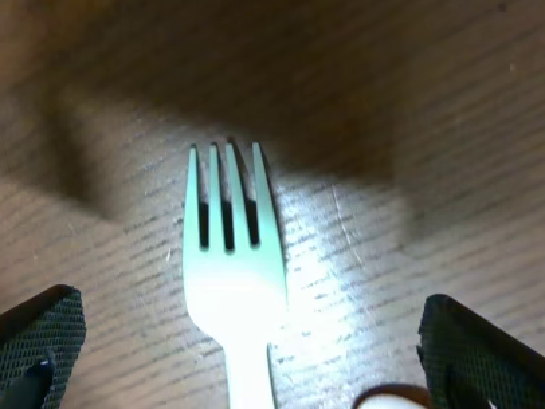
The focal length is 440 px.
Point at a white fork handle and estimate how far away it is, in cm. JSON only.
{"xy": [247, 366], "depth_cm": 13.1}
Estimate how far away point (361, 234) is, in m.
0.11
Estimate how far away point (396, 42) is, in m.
0.10
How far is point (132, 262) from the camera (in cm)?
12.0
